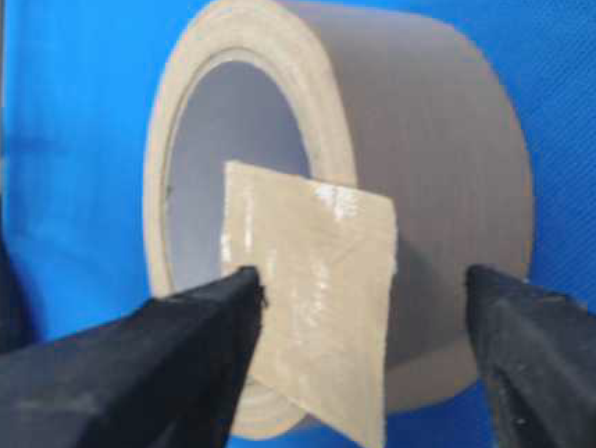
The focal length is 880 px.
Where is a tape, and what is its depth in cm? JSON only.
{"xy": [317, 297], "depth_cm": 16.3}
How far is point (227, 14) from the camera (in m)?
0.19
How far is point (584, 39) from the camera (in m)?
0.17
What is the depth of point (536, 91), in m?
0.18
